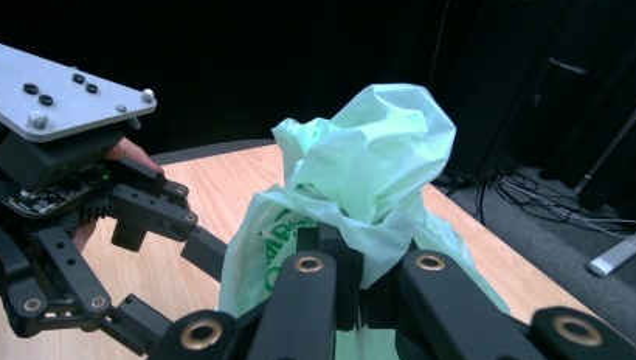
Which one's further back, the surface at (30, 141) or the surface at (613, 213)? surface at (613, 213)
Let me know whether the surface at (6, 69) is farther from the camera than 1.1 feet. no
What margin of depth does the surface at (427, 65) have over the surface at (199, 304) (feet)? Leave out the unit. 3.6
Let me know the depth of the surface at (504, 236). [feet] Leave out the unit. 4.9
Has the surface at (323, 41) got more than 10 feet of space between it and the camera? no
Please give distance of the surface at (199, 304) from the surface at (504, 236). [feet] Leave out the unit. 5.0
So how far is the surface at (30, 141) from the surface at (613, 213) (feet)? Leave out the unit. 7.6
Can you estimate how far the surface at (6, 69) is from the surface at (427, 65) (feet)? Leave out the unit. 4.9
